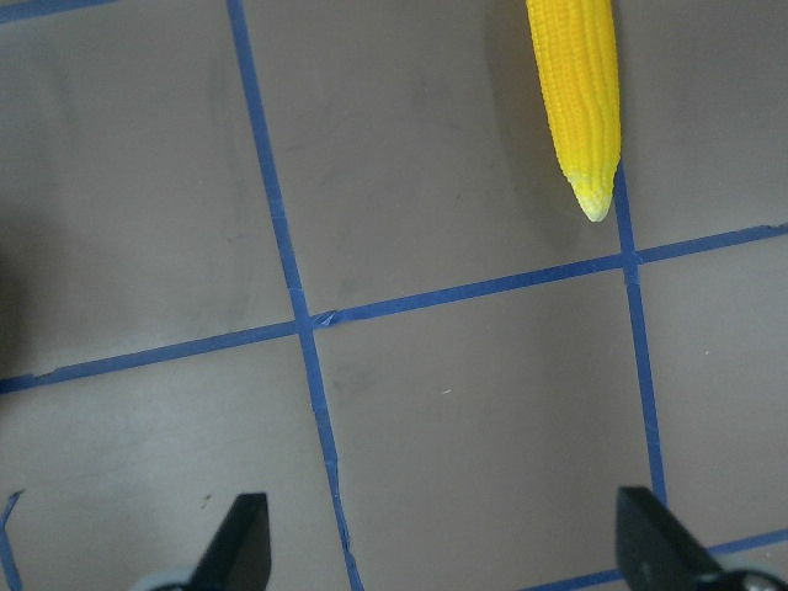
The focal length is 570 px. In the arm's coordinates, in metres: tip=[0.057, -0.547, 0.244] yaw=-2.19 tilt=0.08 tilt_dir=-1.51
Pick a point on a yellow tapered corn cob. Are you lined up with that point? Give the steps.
Yellow tapered corn cob: at (578, 86)
Going straight down, the gripper lands at: (395, 358)
Gap right in the picture ≈ 0.114 m
Gap up in the picture ≈ 0.174 m
Picture right, in the arm's axes = (cos(yaw), sin(yaw)) = (cos(-2.19), sin(-2.19)) = (-0.580, -0.814)
Picture up, in the arm's axes = (-sin(yaw), cos(yaw)) = (0.814, -0.580)
Move = gap right × picture right + gap up × picture up = 0.114 × (-0.580, -0.814) + 0.174 × (0.814, -0.580) = (0.076, -0.194) m
Target = tip + move = (0.057, -0.547) + (0.076, -0.194) = (0.133, -0.741) m
Distance to move = √(0.076² + (-0.194)²) = 0.208 m
Lined up (within 0.02 m)? 0.208 ≥ 0.02, so no
